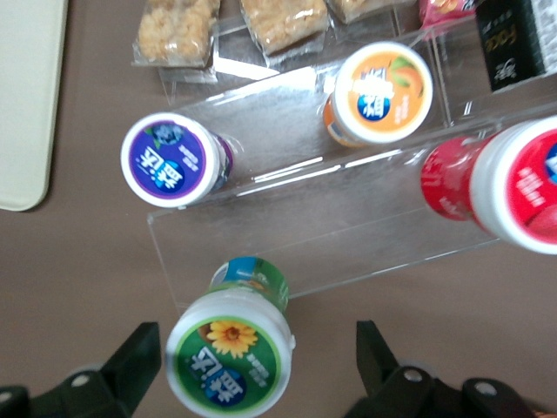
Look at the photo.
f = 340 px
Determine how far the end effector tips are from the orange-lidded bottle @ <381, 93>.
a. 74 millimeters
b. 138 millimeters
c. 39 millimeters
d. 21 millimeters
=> b
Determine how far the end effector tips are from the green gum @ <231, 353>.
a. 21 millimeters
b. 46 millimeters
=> a
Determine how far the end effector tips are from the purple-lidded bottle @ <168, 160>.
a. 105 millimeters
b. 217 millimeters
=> a
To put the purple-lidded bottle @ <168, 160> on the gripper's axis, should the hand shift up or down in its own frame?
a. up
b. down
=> a
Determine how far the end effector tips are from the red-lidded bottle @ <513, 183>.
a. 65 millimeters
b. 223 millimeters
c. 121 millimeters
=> c
